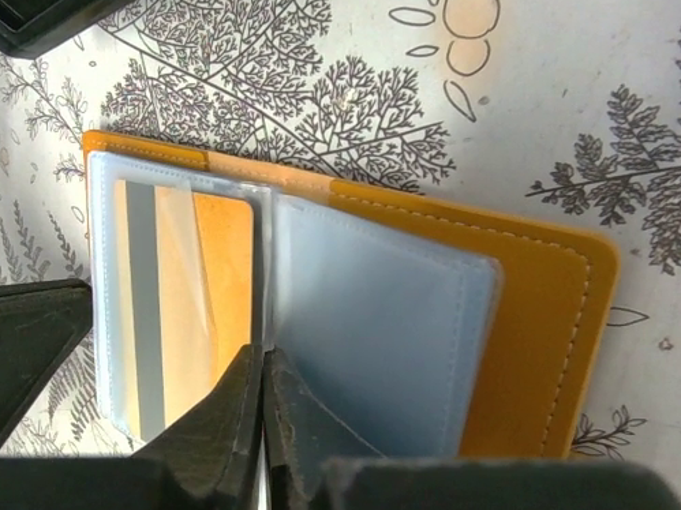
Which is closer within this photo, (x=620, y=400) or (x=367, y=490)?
(x=367, y=490)

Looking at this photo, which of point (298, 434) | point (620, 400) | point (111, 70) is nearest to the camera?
point (298, 434)

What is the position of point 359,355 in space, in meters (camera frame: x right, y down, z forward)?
(0.004, 0.021, 0.123)

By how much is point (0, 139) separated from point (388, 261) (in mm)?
197

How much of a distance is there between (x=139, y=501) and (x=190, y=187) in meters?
0.126

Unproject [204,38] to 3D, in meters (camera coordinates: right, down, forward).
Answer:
(-0.036, -0.057, 0.154)

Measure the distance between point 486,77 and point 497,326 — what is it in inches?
1.82

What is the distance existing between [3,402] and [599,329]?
0.183 m

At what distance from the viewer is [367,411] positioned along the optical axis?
123 mm

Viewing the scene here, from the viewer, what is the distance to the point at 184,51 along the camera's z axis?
15.9 centimetres

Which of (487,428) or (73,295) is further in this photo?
(73,295)

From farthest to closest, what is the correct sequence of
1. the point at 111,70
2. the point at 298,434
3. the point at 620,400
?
the point at 111,70 > the point at 620,400 > the point at 298,434

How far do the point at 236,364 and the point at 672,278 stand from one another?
0.082m

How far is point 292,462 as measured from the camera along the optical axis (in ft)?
0.249

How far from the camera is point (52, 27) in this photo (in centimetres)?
14.1

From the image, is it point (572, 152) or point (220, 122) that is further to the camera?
point (220, 122)

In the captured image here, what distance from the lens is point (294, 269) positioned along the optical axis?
0.445ft

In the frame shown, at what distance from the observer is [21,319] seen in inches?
7.23

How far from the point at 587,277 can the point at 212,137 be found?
0.099 m

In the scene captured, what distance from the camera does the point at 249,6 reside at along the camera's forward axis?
0.472 feet

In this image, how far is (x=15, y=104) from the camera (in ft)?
0.722

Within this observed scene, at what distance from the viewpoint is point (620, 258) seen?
4.16 inches

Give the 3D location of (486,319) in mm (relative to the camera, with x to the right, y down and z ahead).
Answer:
(25, 12, 108)
